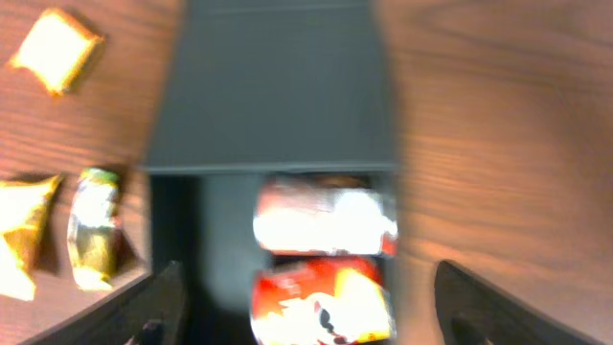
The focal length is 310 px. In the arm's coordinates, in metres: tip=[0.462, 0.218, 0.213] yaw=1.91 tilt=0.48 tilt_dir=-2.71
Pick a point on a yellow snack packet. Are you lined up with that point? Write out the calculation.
Yellow snack packet: at (24, 196)
Spot straight below the gripper: (313, 224)
Error right in the image ≈ -0.292 m
Error up in the image ≈ 0.017 m
Image right, in the arm's axes = (cos(yaw), sin(yaw)) = (cos(1.91), sin(1.91)) = (-0.333, 0.943)
Image up, in the arm's axes = (-sin(yaw), cos(yaw)) = (-0.943, -0.333)
Move = error right · image right + error up · image up = -0.292 · (-0.333, 0.943) + 0.017 · (-0.943, -0.333) = (0.081, -0.281) m
New position = tip + move = (0.462, 0.218) + (0.081, -0.281) = (0.543, -0.063) m
Distance to move = √(0.081² + (-0.281)²) = 0.292 m
Lined up (within 0.02 m)? 0.292 ≥ 0.02, so no
